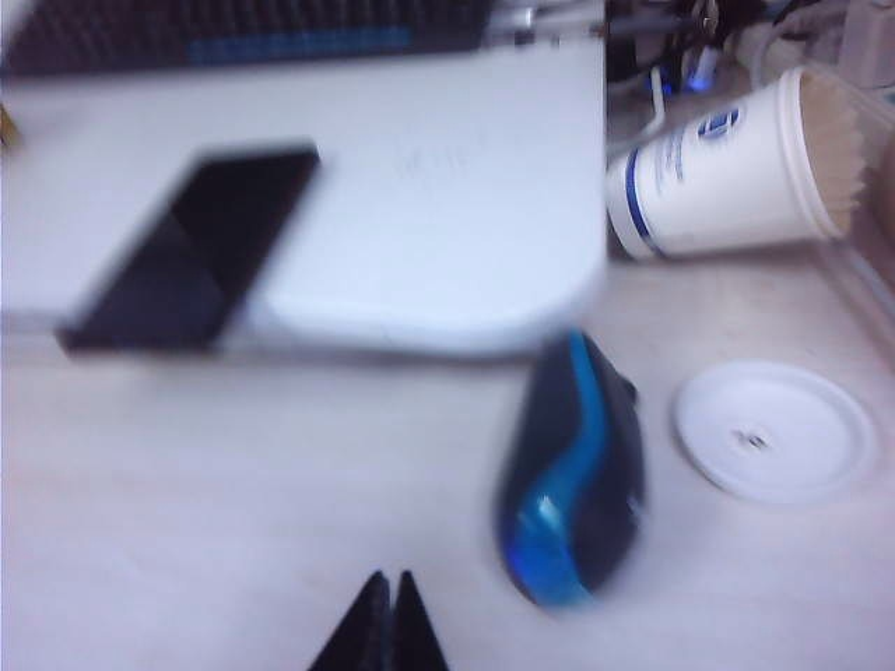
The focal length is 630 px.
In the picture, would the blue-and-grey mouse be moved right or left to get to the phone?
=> left
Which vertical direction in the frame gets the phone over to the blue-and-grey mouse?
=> down
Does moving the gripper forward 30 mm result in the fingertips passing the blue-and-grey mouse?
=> no
